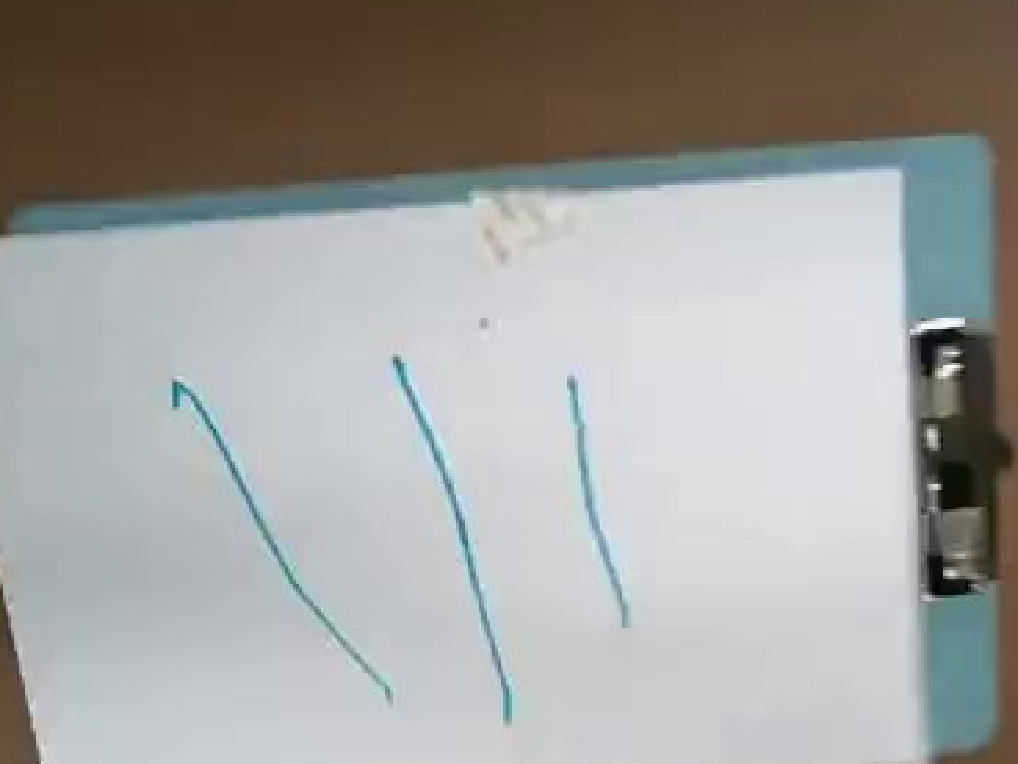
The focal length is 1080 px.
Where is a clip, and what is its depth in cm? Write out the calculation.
Pixel: (952, 460)
Edge pixels: (956, 321), (973, 592)
Span in the image = sqrt((973 - 956)^2 + (592 - 321)^2) = 272 px
True span: about 9.8 cm
Depth = focal length * true span / span in the image = 1080 * 9.8 / 272 = 38.9 cm
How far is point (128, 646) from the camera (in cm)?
34.3
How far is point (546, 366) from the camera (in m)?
0.347
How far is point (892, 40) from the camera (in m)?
0.346
